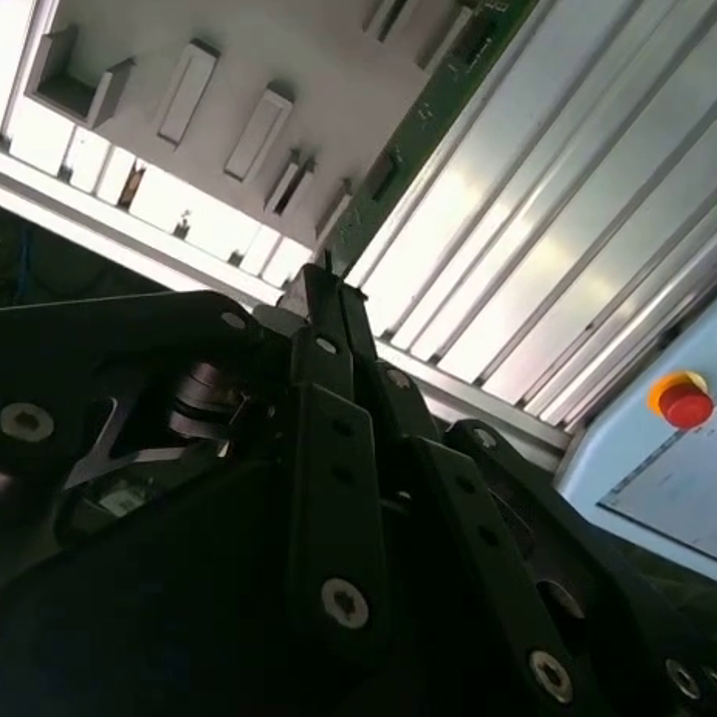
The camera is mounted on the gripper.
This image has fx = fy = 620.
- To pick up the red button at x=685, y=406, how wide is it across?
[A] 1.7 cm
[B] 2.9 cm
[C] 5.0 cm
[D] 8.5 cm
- B
